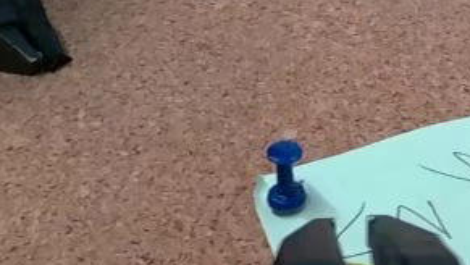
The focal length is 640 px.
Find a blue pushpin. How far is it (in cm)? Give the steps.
Position in the image: (283, 176)
Edges: (286, 139), (286, 215)
Size in the image = 215 - 139 = 76 px
Real size ≈ 1.5 cm
Depth = focal length × real size / size in the image = 640 × 1.5 / 76 = 12.6 cm
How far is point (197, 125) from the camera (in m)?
0.147
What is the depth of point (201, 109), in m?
0.151
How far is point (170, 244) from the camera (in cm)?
12.2
